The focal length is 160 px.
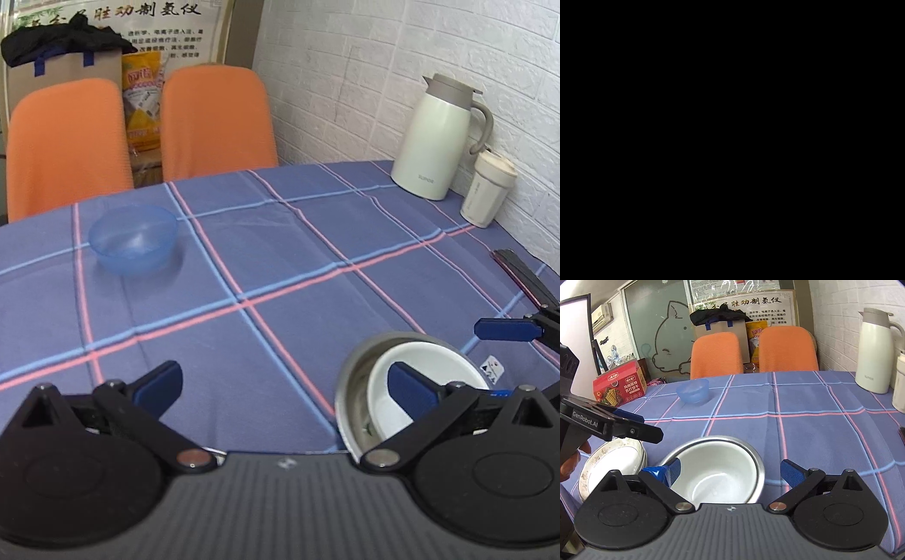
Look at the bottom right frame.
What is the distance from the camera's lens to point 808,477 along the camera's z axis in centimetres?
7.9

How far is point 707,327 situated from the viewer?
1140 millimetres

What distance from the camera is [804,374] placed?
0.511 metres

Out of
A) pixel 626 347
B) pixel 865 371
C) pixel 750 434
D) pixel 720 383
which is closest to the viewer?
pixel 750 434

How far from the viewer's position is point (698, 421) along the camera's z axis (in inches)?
14.55

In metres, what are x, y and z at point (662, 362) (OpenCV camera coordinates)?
(-0.797, -0.663, 1.643)

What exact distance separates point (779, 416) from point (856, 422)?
0.571 feet

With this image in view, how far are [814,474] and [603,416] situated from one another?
0.163 m

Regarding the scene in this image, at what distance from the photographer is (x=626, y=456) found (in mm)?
270

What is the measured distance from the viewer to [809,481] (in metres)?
0.075

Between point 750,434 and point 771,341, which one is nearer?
point 750,434

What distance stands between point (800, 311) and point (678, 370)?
4.578ft

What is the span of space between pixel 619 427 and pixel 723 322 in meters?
1.263

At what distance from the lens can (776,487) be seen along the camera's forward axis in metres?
0.200

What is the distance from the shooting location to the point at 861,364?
1.167 feet

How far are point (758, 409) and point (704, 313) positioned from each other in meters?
1.171

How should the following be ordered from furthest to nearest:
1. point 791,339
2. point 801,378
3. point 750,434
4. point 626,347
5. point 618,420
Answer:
1. point 626,347
2. point 791,339
3. point 801,378
4. point 750,434
5. point 618,420

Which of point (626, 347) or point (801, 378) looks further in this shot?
point (626, 347)

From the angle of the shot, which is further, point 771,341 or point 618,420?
point 771,341

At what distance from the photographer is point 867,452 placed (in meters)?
0.201

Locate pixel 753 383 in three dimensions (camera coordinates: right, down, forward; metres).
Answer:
(0.068, -0.121, 0.504)

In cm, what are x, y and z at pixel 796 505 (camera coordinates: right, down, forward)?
(2.7, 3.6, 5.8)

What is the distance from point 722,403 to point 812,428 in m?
0.236
